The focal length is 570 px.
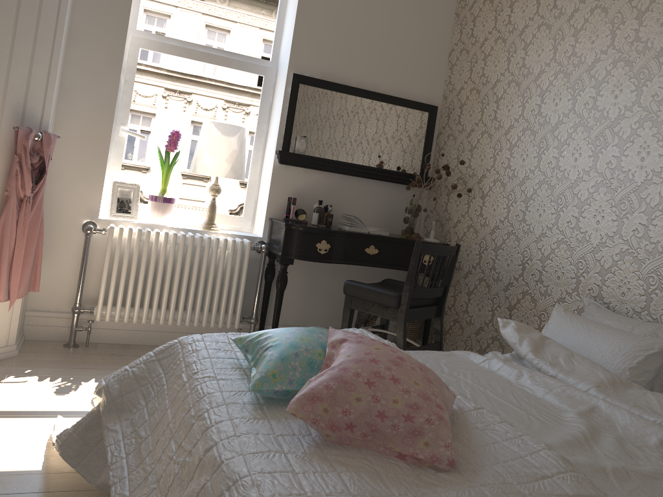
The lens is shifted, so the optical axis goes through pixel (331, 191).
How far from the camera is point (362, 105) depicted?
3.74 m

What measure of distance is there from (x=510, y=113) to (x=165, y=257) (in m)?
2.16

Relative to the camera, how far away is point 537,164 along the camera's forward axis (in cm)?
300

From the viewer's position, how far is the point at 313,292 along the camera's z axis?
12.1 feet

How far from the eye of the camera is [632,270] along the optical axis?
7.81 feet

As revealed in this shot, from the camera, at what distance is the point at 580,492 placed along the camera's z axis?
1.05m

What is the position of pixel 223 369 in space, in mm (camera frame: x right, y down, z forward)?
(-290, 481, 1537)

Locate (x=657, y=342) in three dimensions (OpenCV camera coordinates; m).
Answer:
(1.12, 0.52, 1.95)

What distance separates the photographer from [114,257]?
10.4ft

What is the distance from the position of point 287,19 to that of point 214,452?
10.1 feet

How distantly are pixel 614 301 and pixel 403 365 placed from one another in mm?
1560

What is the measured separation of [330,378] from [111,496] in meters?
0.63

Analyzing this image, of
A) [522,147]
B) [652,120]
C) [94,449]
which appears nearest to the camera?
[94,449]

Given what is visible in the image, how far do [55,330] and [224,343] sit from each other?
5.96 feet

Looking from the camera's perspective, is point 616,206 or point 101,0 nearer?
point 616,206

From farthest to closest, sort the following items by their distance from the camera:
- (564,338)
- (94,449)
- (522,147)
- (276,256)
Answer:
(276,256), (522,147), (564,338), (94,449)

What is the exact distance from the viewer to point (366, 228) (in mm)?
3500

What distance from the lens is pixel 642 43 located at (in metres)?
2.50

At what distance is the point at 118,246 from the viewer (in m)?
3.08

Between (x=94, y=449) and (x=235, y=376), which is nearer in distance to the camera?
(x=235, y=376)

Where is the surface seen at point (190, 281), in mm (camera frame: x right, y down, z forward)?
(-809, 522, 3284)

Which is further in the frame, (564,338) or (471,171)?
(471,171)

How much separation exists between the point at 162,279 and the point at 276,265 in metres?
0.69
